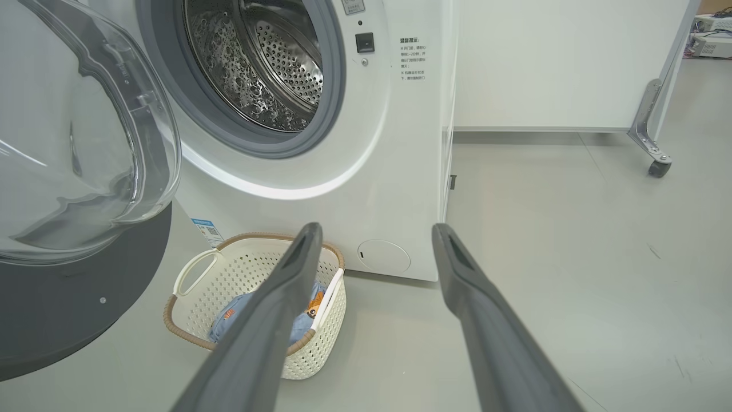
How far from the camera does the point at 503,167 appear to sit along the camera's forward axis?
2.858ft

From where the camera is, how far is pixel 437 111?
0.347 m

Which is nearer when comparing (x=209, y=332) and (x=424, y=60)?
(x=424, y=60)

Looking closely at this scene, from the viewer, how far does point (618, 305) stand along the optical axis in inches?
19.08

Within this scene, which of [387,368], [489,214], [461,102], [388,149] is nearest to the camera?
[388,149]

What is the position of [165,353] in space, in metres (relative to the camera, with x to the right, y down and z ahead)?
(-0.401, 0.259, 0.555)

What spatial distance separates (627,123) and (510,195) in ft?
1.542

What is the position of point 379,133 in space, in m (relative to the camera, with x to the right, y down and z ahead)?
(0.021, -0.128, 0.388)

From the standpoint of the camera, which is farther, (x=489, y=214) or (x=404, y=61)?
(x=489, y=214)

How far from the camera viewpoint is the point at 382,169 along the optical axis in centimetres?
41.9

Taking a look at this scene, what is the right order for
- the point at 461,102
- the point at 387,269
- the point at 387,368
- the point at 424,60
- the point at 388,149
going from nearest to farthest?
1. the point at 424,60
2. the point at 388,149
3. the point at 387,368
4. the point at 387,269
5. the point at 461,102

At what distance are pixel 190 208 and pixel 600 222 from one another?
0.945m

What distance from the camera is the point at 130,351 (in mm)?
568

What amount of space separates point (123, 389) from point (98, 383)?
67 mm

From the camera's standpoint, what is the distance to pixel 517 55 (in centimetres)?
80.8

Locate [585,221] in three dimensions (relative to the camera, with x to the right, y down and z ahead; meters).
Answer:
(0.527, -0.010, 0.652)

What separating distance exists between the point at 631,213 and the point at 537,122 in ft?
1.329

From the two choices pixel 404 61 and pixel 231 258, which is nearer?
pixel 404 61

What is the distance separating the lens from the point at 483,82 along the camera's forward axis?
87.7 centimetres

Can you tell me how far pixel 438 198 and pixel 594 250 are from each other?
1.380ft

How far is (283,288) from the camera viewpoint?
80 millimetres

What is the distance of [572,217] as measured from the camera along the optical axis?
667 millimetres

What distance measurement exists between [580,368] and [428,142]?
1.382 feet
